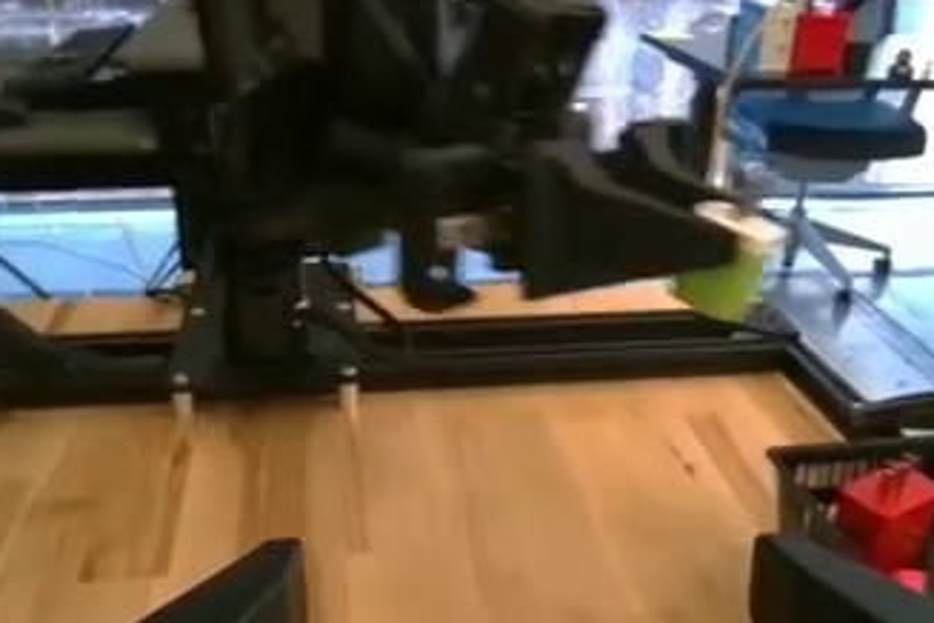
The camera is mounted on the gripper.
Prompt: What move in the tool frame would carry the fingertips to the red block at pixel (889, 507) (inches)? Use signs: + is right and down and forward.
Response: (7.2, 5.2, 11.0)

